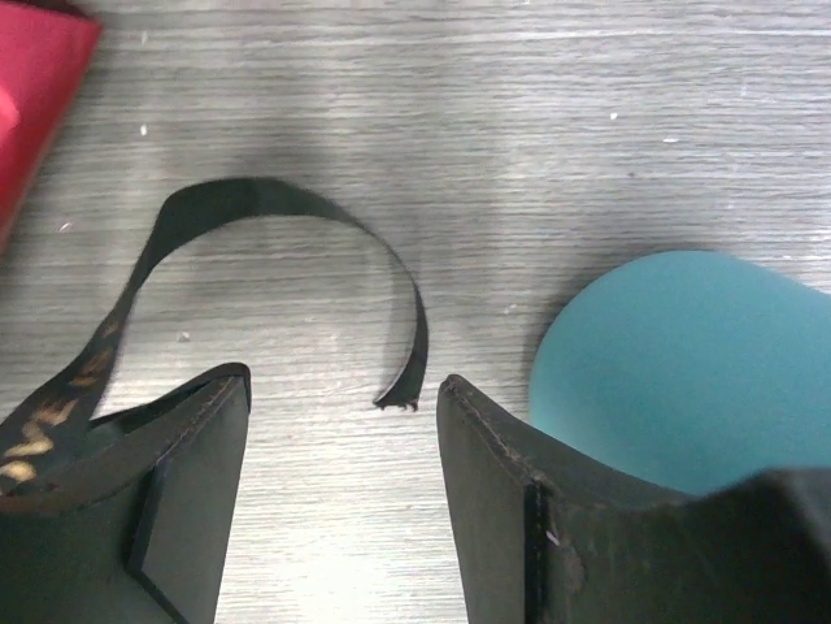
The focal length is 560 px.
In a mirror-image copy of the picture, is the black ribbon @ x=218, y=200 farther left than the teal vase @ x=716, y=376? no
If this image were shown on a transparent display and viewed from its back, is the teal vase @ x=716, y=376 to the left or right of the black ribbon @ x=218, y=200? left
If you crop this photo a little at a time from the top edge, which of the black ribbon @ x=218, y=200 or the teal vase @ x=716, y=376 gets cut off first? the black ribbon
